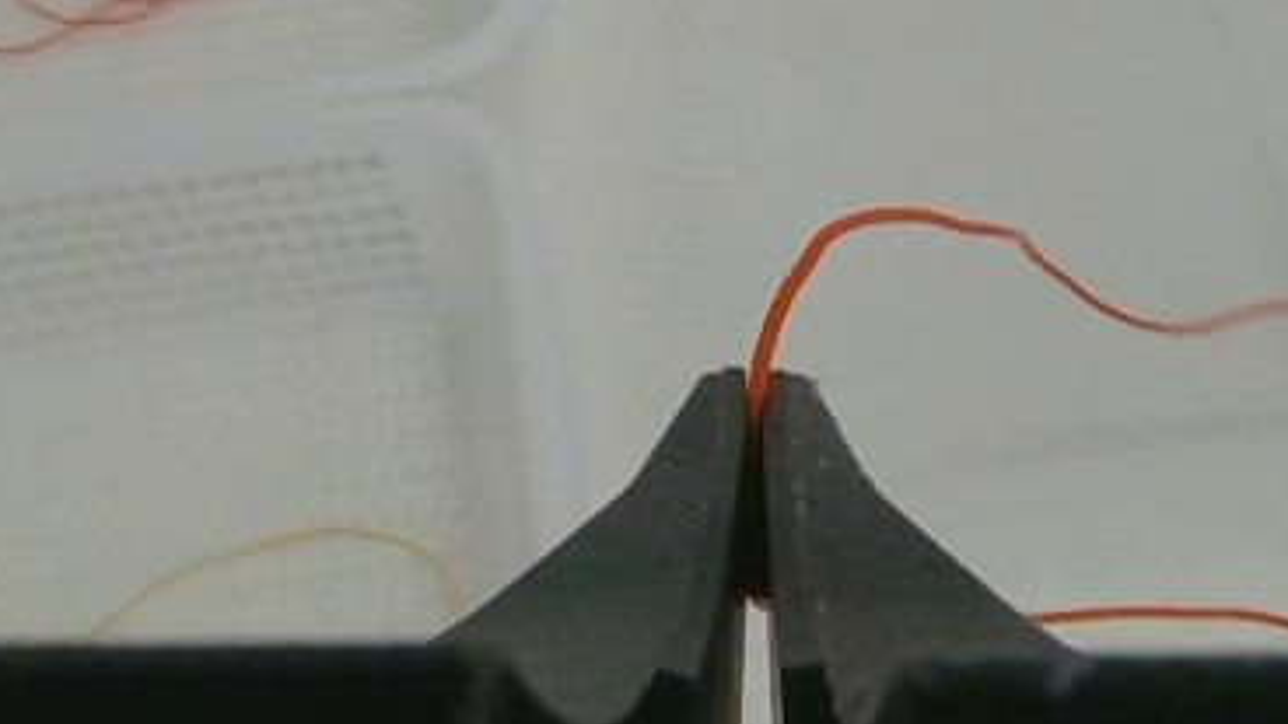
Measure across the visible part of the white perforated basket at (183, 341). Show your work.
Real span ≈ 17.7 cm
Edge pixels: (22, 130), (109, 609)
Span in the image = √((109 - 22)² + (609 - 130)²) = 487 px
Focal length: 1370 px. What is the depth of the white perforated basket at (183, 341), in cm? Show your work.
Depth = focal length · real span / span in the image = 1370 · 17.7 / 487 = 49.8 cm
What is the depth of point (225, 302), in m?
0.528
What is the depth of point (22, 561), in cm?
51.1
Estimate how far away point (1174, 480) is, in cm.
51.7
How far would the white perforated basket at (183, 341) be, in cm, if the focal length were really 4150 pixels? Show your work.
Depth = focal length · real span / span in the image = 4150 · 17.7 / 487 = 150.8 cm
